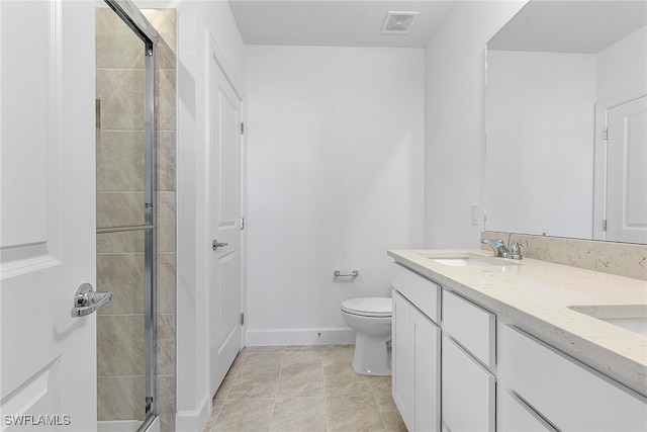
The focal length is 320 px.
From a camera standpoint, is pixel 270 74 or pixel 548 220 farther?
pixel 270 74

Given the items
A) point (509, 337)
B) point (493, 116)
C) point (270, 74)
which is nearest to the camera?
point (509, 337)

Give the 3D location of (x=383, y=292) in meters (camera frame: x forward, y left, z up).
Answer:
(2.67, -0.50, -0.64)

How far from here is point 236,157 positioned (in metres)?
2.32

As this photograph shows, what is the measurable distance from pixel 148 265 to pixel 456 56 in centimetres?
218

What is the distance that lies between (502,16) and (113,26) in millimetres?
1773

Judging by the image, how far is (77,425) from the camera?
28.3 inches

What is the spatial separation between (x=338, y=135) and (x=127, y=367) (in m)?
2.07

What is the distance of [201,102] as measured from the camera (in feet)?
5.28

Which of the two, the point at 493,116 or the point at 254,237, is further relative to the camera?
the point at 254,237

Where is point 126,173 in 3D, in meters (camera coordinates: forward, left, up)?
(1.35, 0.82, 0.18)

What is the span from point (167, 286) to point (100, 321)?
0.34 metres

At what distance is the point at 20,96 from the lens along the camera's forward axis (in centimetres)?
58

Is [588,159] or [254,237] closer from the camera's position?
[588,159]

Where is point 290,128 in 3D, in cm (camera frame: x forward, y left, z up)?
(264, 27, 71)

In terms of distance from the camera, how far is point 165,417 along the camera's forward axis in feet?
4.91

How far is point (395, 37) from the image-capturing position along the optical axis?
2500 mm

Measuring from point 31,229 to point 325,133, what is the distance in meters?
2.24

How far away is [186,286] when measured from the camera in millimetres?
1527

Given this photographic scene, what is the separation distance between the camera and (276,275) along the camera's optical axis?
2.65 metres

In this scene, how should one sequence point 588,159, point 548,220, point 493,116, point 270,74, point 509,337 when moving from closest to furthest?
1. point 509,337
2. point 588,159
3. point 548,220
4. point 493,116
5. point 270,74

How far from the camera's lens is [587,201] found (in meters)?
1.16

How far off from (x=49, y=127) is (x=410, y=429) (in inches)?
62.4
